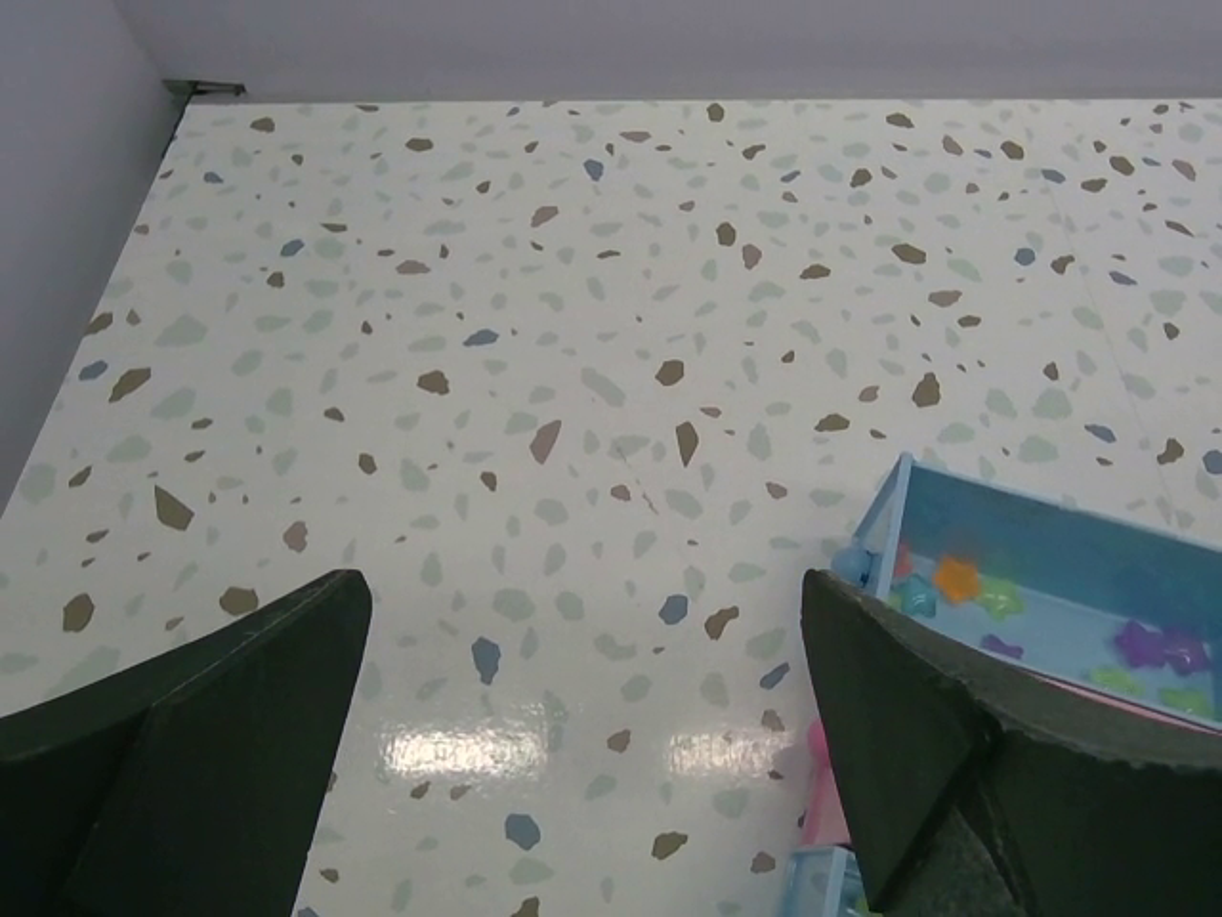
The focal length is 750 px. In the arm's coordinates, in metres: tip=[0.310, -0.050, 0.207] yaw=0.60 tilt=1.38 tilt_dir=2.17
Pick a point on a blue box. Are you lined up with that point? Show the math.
Blue box: pixel (1096, 602)
Spot straight below the gripper: (612, 757)
Gap right in the picture ≈ 0.223 m
Gap up in the picture ≈ 0.063 m
Picture right, in the arm's axes = (cos(yaw), sin(yaw)) = (cos(0.60), sin(0.60)) = (0.825, 0.565)
Picture up, in the arm's axes = (-sin(yaw), cos(yaw)) = (-0.565, 0.825)
Move = gap right · picture right + gap up · picture up = 0.223 · (0.825, 0.565) + 0.063 · (-0.565, 0.825) = (0.148, 0.178) m
New position = tip + move = (0.310, -0.050) + (0.148, 0.178) = (0.458, 0.128) m
Distance to move = √(0.148² + 0.178²) = 0.231 m
Lined up (within 0.02 m)? 0.231 ≥ 0.02, so no
